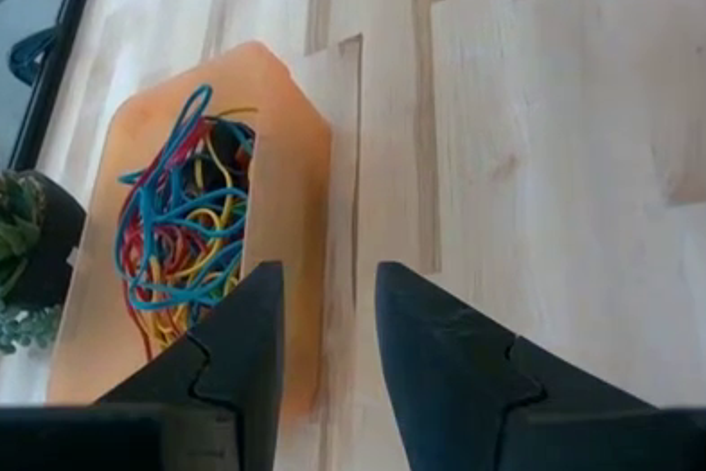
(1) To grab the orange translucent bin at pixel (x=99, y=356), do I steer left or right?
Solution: left
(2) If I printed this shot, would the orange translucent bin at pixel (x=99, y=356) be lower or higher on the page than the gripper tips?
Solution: lower
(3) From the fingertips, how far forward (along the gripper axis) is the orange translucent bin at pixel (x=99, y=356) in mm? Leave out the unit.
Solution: 167
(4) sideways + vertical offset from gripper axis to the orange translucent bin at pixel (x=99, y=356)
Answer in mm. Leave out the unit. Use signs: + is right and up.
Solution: -108, -139
